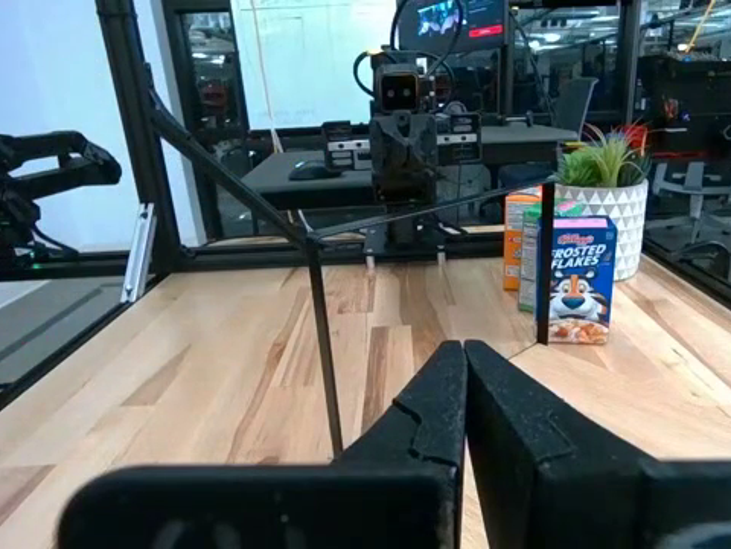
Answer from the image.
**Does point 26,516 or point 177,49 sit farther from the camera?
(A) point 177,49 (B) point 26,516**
(A) point 177,49

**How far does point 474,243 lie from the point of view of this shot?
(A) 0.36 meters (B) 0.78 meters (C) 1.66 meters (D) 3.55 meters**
(B) 0.78 meters

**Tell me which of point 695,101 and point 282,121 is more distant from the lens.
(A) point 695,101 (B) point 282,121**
(B) point 282,121

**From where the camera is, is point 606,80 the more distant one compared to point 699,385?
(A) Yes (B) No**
(A) Yes

